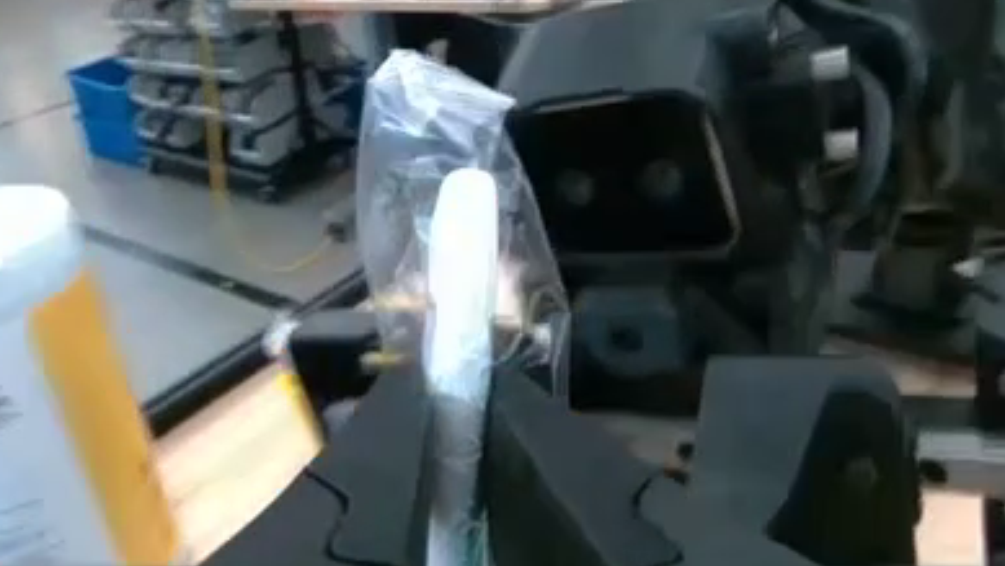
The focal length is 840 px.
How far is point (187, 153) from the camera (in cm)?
365.9
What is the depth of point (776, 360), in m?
0.142
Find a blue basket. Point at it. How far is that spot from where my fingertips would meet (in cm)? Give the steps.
Where the fingertips would meet: pixel (458, 415), depth ≈ 11.0 cm
Blue basket: pixel (96, 78), depth ≈ 398.3 cm
Forward = object depth − fingertip depth = 398.3 − 11.0 = 387.3 cm
Right of the fingertips ≈ -136.6 cm
Down from the fingertips ≈ -92.7 cm
Total distance = √(forward² + right² + down²) = √(387.3² + (-136.6)² + (-92.7)²) = 421.0 cm
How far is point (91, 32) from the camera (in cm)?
534.0
